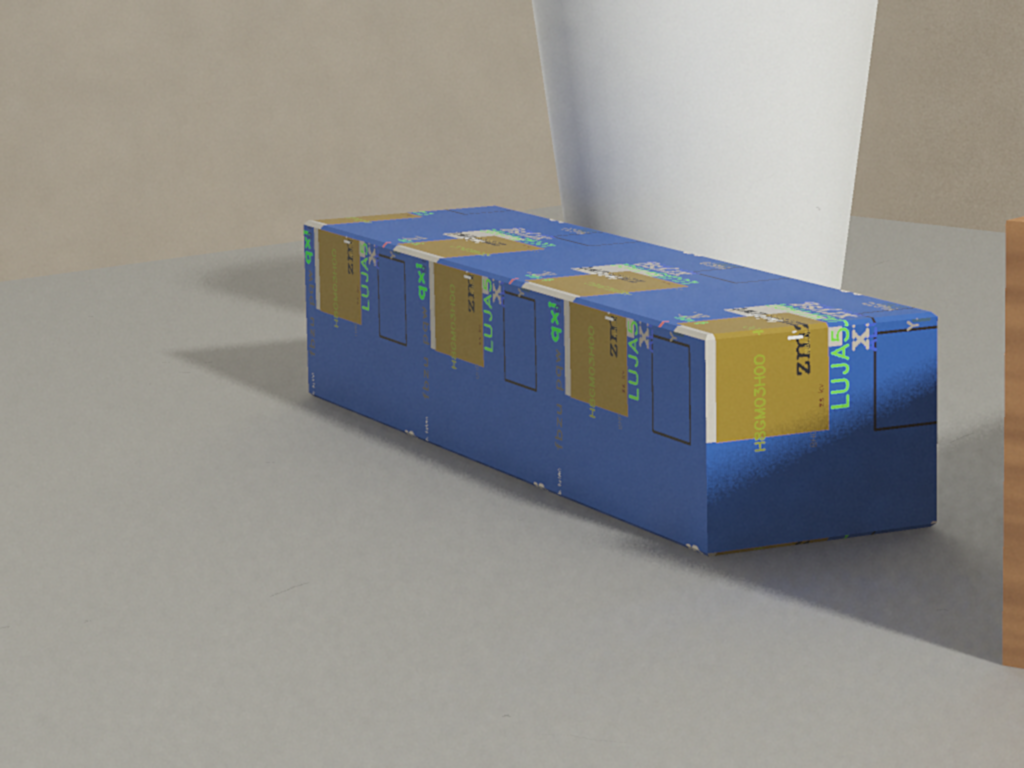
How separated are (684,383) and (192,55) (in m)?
2.751

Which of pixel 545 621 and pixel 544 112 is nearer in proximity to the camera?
pixel 545 621

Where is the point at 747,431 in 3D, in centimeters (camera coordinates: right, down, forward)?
(4.0, 0.8, 55.8)

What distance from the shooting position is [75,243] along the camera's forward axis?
327.5cm

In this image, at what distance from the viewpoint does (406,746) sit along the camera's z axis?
0.453 m

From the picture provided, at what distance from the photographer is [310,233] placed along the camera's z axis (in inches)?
27.69

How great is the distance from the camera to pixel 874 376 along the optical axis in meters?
0.567

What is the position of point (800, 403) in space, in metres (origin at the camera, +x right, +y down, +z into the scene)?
(0.049, 0.003, 0.562)

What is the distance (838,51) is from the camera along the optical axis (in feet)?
2.275

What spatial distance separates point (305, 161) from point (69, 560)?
2763 millimetres

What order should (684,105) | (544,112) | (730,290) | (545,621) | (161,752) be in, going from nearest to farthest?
(161,752)
(545,621)
(730,290)
(684,105)
(544,112)

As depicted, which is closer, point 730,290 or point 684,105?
point 730,290

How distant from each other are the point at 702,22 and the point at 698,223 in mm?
43

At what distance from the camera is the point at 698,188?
69.0cm

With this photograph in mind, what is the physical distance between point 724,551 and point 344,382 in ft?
0.508

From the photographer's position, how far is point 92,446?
0.663 metres

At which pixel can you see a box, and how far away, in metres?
(631, 374), 0.577 metres

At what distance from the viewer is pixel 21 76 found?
10.614 ft
